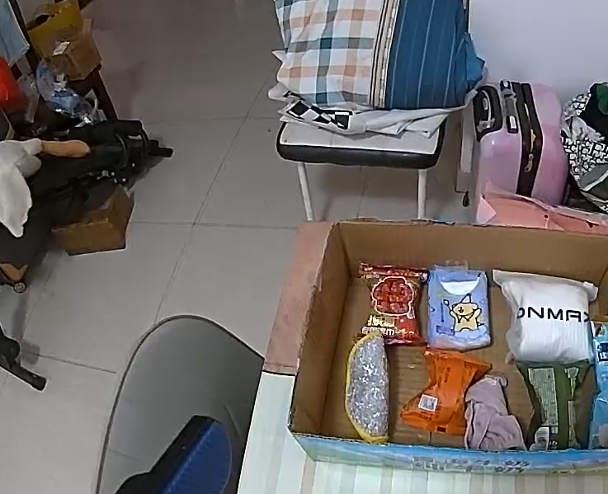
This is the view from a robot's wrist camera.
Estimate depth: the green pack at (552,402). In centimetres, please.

That's 43.5 cm.

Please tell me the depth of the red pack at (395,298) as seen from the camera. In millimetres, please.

It's 572 mm away.

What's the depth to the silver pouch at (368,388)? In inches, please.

I'd say 19.7 in.

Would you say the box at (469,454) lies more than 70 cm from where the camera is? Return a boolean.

False

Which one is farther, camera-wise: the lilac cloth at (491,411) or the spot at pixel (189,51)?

Probably the spot at pixel (189,51).

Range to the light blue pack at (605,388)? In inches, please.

The depth is 17.4 in.

